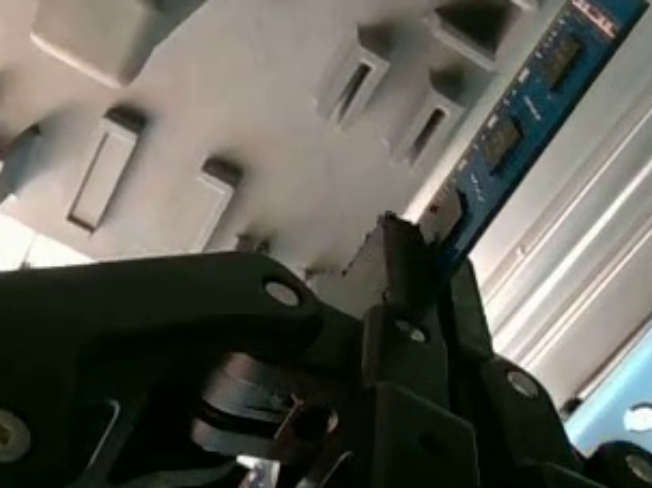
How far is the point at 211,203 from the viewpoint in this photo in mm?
391

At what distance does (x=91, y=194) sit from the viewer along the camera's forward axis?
394 millimetres

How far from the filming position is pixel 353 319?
13.1 centimetres

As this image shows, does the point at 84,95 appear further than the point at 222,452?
Yes

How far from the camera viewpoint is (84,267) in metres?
0.104

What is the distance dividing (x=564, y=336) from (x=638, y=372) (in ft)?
0.154

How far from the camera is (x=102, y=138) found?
378mm

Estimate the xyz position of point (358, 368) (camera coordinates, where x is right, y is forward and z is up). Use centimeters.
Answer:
(0.5, 11.8, -1.8)

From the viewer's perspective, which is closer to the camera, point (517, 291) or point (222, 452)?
point (222, 452)

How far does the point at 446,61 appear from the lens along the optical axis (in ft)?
1.213

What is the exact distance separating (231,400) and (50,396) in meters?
0.036

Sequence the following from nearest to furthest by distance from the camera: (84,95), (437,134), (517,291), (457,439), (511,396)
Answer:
(457,439) < (511,396) < (437,134) < (84,95) < (517,291)

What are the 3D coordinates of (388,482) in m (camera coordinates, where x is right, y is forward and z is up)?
(0.006, 0.085, -0.024)

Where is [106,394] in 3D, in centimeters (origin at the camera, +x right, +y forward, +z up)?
(-2.5, 9.7, -1.7)

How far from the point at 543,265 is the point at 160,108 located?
19.3 cm

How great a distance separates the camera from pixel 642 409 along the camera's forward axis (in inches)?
15.63

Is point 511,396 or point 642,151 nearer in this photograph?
point 511,396

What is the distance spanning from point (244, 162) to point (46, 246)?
11.1 centimetres

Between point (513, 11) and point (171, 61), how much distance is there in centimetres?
14.3

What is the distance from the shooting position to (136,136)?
0.378 m

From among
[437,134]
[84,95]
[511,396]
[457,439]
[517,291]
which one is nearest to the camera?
[457,439]

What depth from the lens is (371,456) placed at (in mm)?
89

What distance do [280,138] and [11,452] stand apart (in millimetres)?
319
